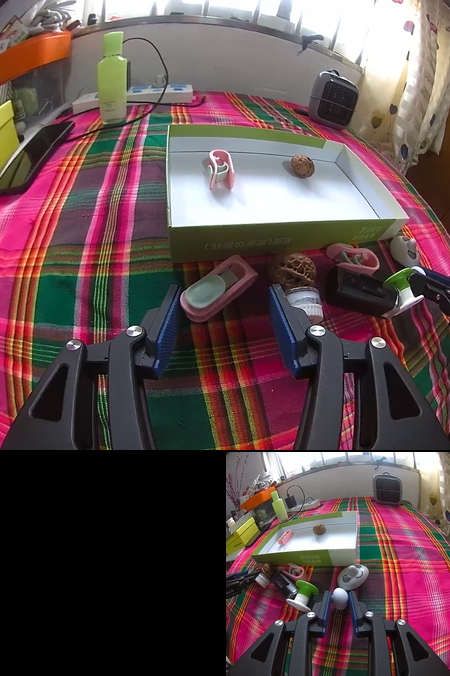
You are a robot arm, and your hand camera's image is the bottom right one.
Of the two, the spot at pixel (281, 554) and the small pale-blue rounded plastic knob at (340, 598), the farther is the spot at pixel (281, 554).
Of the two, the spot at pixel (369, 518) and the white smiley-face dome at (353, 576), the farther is the spot at pixel (369, 518).
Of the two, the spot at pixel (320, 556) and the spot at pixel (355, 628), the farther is the spot at pixel (320, 556).
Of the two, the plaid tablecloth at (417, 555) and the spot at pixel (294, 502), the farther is the spot at pixel (294, 502).
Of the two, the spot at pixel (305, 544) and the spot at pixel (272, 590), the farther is the spot at pixel (305, 544).
